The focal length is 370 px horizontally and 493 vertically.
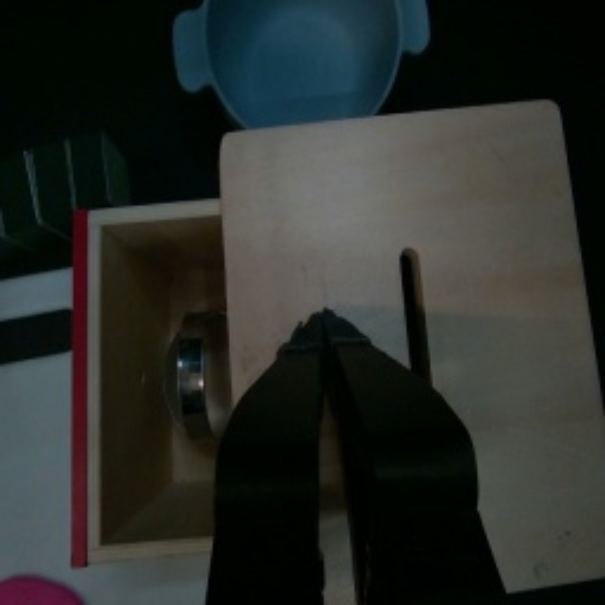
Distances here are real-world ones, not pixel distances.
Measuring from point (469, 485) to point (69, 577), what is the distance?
271 millimetres

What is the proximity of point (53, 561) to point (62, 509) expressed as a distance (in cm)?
2.4

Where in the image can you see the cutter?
(197,362)

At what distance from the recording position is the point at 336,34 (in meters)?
0.287

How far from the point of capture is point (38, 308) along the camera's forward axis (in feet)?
0.837

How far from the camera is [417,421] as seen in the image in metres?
0.077

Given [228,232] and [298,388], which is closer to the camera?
[298,388]

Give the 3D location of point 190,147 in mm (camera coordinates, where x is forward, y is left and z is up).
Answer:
(281, 84, 89)

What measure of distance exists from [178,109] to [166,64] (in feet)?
0.094

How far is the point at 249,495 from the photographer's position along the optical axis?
0.231 feet

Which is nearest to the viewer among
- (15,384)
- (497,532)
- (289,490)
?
(289,490)

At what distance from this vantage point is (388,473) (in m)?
0.070

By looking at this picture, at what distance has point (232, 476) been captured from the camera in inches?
2.78

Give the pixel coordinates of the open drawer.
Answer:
[140, 473]

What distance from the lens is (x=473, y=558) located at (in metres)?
0.064

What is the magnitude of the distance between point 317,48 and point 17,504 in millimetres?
322

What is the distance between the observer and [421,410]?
0.080 m

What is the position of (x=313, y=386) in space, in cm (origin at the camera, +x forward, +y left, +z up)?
(9.4, -0.3, -1.6)

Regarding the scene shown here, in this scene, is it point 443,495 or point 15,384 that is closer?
point 443,495
